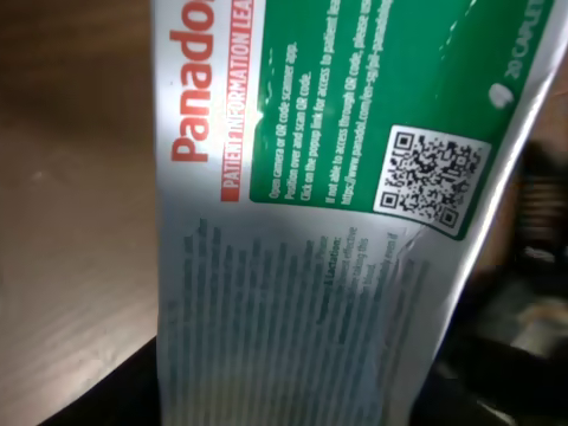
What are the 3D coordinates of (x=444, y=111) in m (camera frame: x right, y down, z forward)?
(0.021, -0.014, 0.052)

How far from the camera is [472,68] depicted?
0.165ft

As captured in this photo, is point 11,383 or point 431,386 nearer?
point 431,386

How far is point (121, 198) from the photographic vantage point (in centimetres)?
27.1

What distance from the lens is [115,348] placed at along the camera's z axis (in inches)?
10.69

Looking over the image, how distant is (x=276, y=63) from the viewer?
5.0 centimetres

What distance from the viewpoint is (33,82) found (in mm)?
241

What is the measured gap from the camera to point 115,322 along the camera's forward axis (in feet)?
0.889

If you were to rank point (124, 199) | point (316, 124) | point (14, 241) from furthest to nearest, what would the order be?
point (124, 199)
point (14, 241)
point (316, 124)

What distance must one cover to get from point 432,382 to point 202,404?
0.132 ft

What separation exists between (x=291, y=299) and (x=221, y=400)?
0.078ft

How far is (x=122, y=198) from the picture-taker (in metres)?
0.271

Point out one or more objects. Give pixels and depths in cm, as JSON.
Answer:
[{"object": "QR code", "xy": [432, 178], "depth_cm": 5.5}]

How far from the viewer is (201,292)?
0.198 feet

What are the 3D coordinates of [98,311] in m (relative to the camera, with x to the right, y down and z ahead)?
(-0.131, 0.070, 0.265)

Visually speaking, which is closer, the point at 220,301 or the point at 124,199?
the point at 220,301

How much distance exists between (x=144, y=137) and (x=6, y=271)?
0.126 m

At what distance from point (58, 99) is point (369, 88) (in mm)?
261
